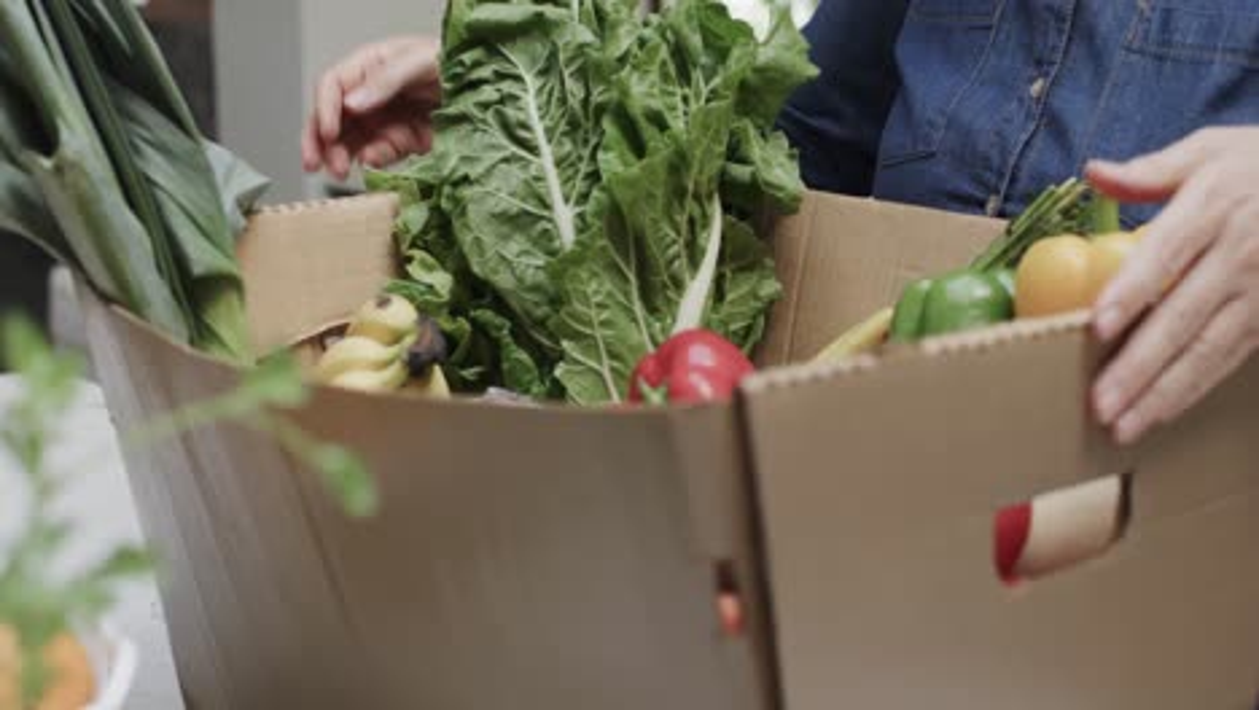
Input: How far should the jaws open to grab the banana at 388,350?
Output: Just about 0.08 metres.
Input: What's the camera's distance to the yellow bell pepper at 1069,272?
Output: 1.29 metres from the camera.
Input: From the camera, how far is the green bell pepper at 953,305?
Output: Roughly 1.34 metres from the viewpoint.
